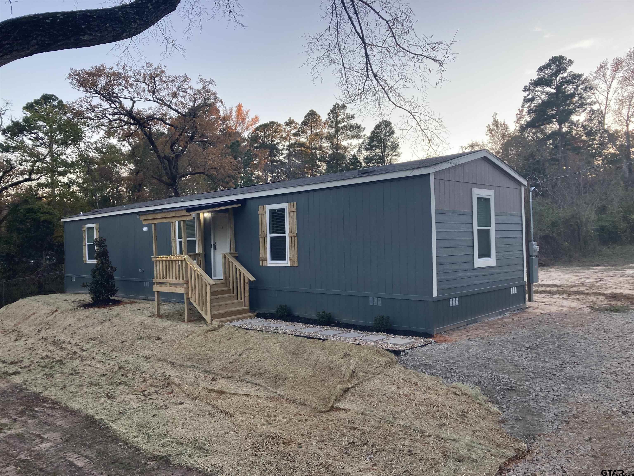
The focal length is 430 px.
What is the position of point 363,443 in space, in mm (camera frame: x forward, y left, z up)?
(3672, -404, -1762)

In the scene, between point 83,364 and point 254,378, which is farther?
point 83,364

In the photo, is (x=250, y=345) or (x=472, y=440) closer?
(x=472, y=440)

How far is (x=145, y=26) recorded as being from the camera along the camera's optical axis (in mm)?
3617

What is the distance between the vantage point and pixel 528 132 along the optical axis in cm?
2827

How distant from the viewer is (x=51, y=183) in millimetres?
21250

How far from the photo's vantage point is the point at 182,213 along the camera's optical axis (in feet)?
31.2

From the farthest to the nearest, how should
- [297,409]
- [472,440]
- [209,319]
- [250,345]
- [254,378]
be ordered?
[209,319] > [250,345] > [254,378] > [297,409] > [472,440]

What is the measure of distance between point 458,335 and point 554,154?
24.4 metres

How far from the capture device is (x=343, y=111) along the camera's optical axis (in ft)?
93.5

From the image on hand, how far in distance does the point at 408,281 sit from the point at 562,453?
4016mm

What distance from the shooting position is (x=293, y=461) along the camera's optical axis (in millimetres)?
3426

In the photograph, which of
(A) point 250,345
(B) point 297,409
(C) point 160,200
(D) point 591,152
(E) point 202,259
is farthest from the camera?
(D) point 591,152

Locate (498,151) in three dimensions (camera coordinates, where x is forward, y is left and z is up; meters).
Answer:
(32.81, -13.94, 6.63)

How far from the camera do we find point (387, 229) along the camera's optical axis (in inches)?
298

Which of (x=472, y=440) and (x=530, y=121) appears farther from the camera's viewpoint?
(x=530, y=121)

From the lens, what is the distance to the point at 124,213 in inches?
520

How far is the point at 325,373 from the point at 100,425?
8.26 ft

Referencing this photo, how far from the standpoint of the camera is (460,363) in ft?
17.8

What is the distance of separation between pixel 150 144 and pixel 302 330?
21760 millimetres

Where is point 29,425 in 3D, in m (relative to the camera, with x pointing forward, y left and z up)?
(4.57, 3.08, -2.00)

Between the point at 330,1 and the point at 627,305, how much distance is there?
28.6ft

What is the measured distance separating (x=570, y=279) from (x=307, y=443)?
45.1ft
